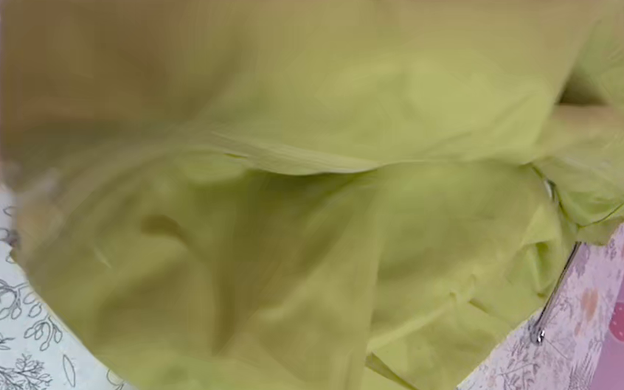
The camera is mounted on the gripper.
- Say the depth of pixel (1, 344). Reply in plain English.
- Pixel (1, 344) sits about 0.168 metres away.
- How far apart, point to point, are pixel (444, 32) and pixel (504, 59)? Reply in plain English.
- It comes to 0.030 metres.
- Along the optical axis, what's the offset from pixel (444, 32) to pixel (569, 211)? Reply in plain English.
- 0.298 metres more distance.
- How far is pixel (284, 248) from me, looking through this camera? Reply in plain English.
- Roughly 0.182 metres from the viewpoint.
